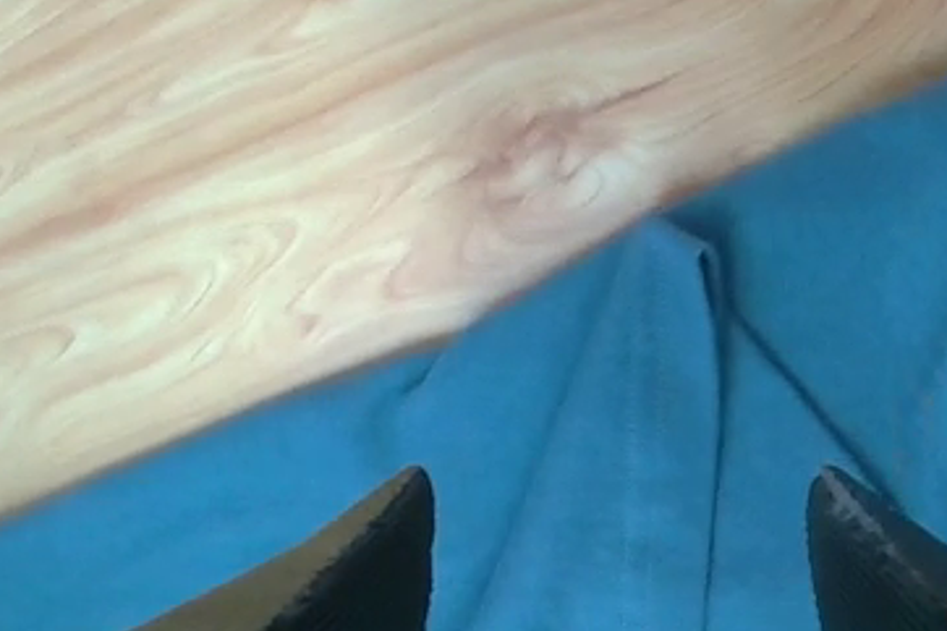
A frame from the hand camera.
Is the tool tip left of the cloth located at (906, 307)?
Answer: Yes
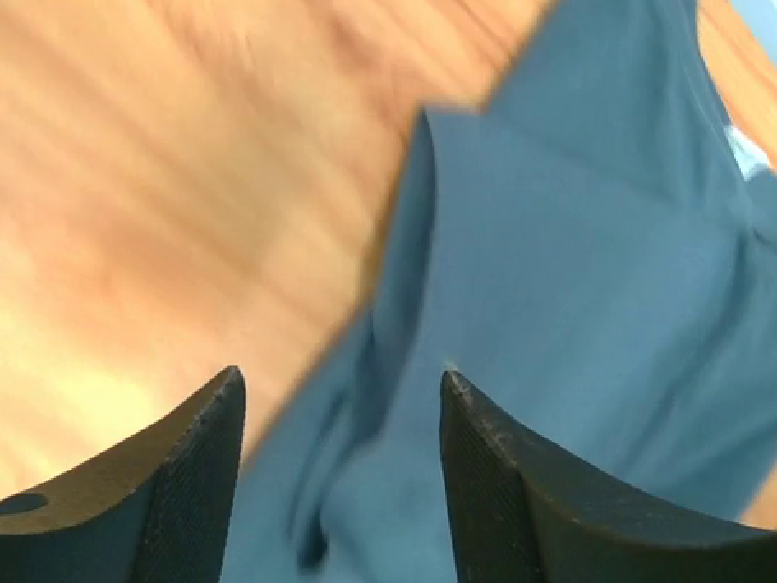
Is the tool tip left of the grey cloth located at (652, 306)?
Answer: Yes
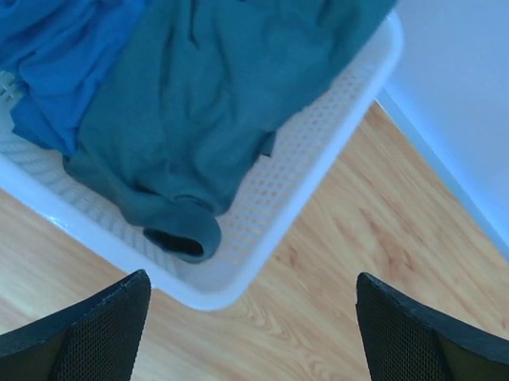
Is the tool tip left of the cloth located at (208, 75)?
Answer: No
